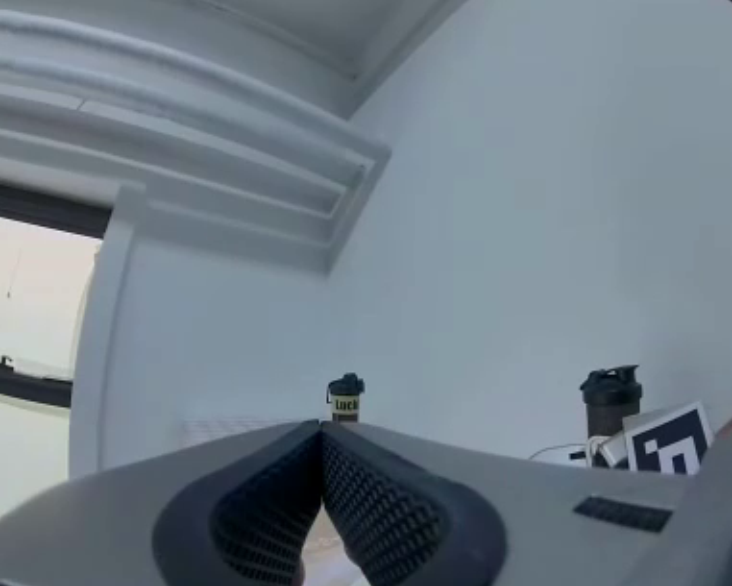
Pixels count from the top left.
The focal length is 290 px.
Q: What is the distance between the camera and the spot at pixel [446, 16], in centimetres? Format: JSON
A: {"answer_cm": 99.8}
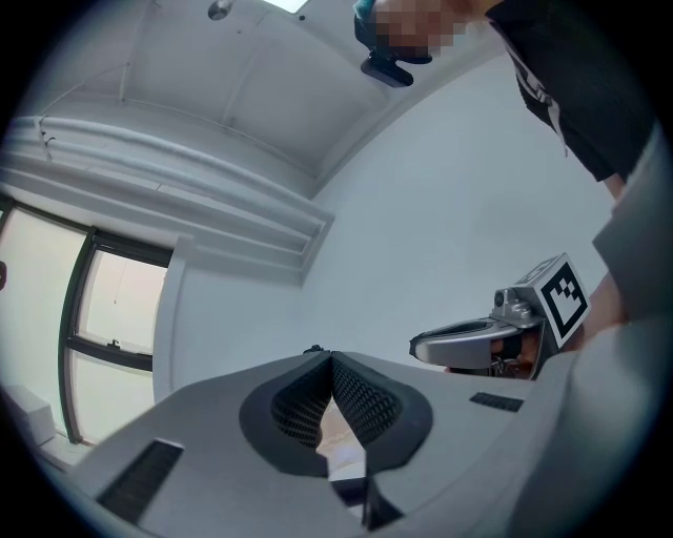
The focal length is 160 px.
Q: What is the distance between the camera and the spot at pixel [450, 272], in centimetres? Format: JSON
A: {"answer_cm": 55.8}
